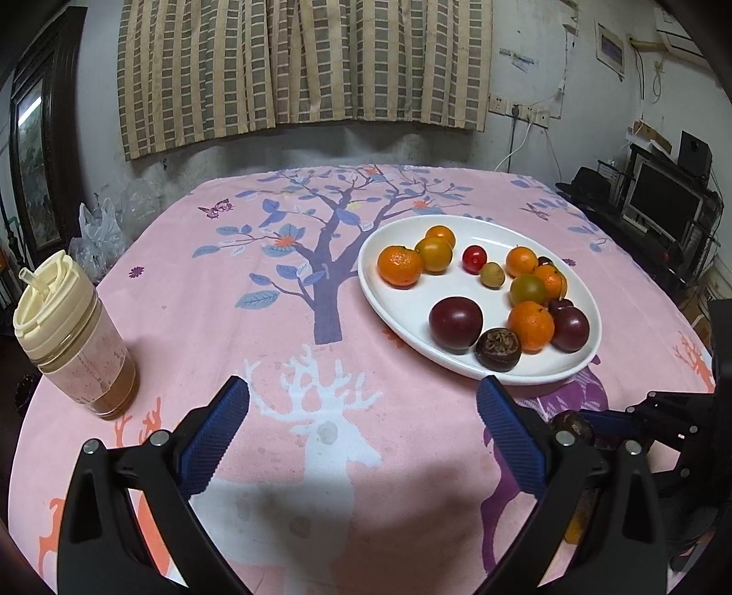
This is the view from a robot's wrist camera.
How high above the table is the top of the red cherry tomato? 28 mm
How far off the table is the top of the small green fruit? 26 mm
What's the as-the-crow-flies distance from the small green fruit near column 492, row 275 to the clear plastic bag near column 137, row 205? 1121 mm
